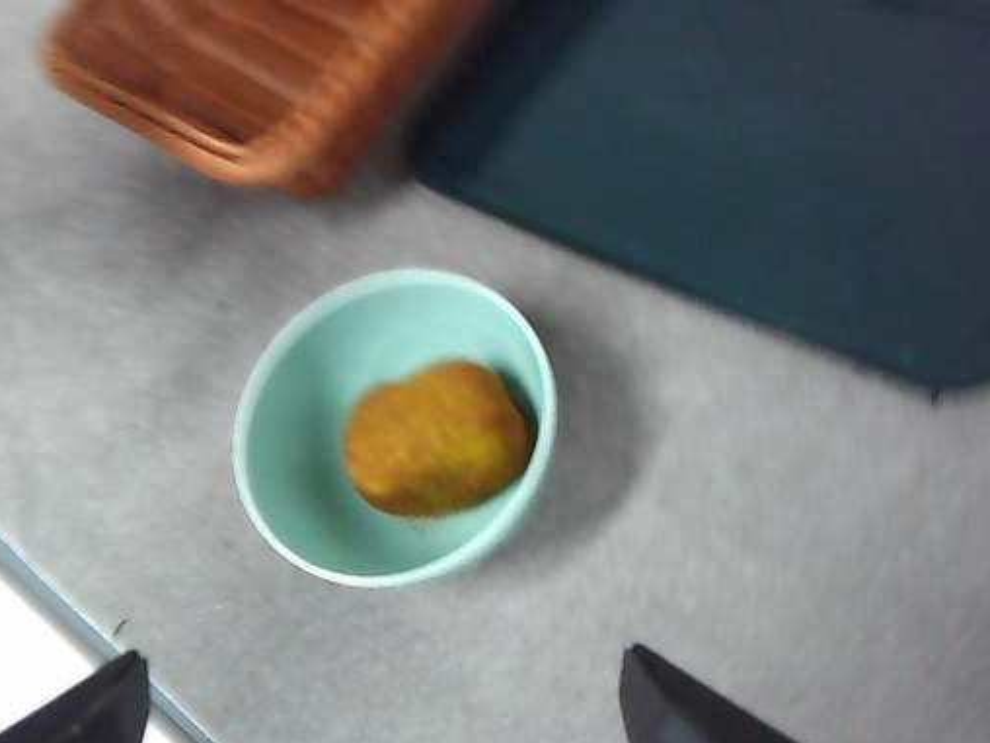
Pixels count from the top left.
The correct sideways move for the gripper to avoid the brownish-orange fruit is to the left.
Considering only the image's vertical axis, the way the brownish-orange fruit lies from the mint-teal bowl at pixel x=388, y=322 is down.
